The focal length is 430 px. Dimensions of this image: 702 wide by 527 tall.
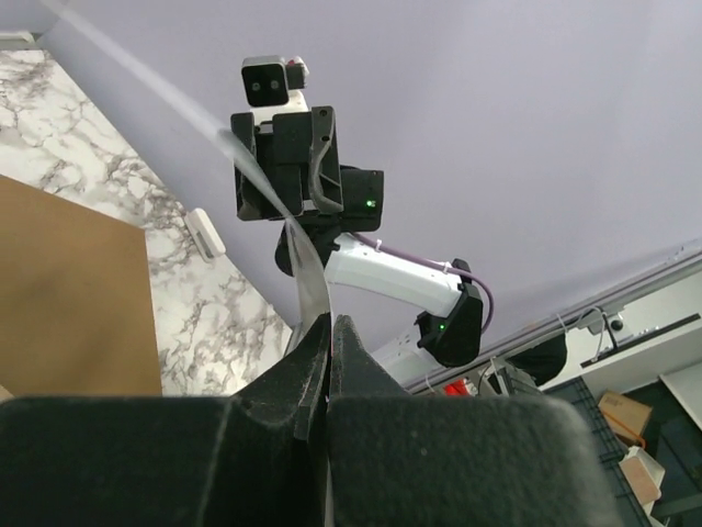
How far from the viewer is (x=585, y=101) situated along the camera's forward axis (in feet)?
2.391

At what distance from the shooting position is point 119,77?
799 millimetres

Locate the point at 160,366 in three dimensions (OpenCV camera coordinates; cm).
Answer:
(-28.7, 14.3, 63.1)

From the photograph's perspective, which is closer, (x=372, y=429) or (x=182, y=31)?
(x=372, y=429)

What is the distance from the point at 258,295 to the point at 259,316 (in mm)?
55

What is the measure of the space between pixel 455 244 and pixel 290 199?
542 millimetres

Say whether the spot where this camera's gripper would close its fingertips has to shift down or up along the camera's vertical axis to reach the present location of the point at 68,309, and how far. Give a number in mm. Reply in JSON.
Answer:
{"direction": "down", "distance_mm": 33}

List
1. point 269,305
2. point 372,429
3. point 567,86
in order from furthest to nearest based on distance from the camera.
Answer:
point 269,305 > point 567,86 > point 372,429

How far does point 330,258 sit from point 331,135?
174 millimetres

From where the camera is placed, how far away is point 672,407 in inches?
102.99

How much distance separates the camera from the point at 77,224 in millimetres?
625

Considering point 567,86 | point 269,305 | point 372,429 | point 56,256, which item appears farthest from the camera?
point 269,305

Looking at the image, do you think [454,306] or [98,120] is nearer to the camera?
[454,306]

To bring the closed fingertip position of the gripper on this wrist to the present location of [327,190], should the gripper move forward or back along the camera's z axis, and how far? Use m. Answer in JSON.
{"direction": "forward", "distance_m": 0.257}

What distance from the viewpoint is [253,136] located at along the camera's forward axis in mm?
401

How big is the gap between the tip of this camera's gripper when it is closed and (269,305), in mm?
838

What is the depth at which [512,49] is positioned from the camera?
704mm

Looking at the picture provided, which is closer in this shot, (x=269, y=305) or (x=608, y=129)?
(x=608, y=129)

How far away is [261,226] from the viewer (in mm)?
905

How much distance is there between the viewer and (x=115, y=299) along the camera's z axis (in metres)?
0.618

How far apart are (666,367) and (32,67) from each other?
330.7 cm

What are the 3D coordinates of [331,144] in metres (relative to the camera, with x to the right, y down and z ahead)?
(-0.022, -0.117, 0.404)

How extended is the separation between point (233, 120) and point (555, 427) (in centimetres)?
42.3

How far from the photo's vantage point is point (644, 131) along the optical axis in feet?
2.434

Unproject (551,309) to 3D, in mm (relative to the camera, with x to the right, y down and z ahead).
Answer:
(428, 87, 932)

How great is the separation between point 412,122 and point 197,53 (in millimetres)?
408

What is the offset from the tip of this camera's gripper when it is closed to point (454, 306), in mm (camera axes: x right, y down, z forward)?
(139, 31, 419)
